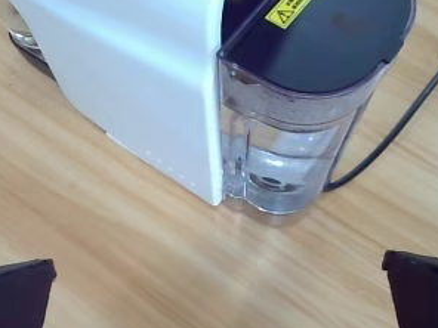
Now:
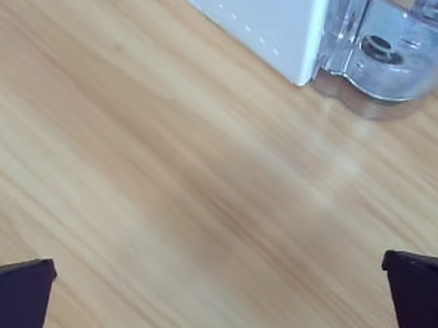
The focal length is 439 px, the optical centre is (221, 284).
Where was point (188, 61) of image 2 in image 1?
[128, 192]
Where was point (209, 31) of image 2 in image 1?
[142, 169]
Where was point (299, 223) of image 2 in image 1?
[225, 310]
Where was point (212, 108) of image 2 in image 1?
[149, 226]
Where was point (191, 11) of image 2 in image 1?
[128, 155]
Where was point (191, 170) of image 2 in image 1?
[135, 275]
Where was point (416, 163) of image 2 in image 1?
[309, 255]
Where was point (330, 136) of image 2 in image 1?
[242, 240]
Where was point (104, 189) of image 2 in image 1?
[64, 296]
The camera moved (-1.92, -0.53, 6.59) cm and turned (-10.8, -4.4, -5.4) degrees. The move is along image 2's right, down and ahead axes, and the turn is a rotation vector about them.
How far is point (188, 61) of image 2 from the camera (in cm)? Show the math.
In image 1: (128, 192)
Lens distortion: small
Corrected for the turn = (128, 192) rotated by (10.8, 4.4, 5.4) degrees = (172, 95)
Shift in y = 95 - 61 = 34 px
Pixels from centre = 95 - 284 = -189 px
Depth = (focal length * move down - pixels from centre * move ahead) / shift = (439 * (-0.53) - (-189) * 6.59) / 34 = (-232.67 - (-1245.51)) / 34 = 1012.84 / 34 = 29.8 cm
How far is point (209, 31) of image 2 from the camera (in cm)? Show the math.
In image 1: (142, 169)
Lens distortion: small
Corrected for the turn = (142, 169) rotated by (10.8, 4.4, 5.4) degrees = (188, 71)
Shift in y = 71 - 31 = 40 px
Pixels from centre = 71 - 284 = -213 px
Depth = (focal length * move down - pixels from centre * move ahead) / shift = (439 * (-0.53) - (-213) * 6.59) / 40 = (-232.67 - (-1403.67)) / 40 = 1171 / 40 = 29.3 cm
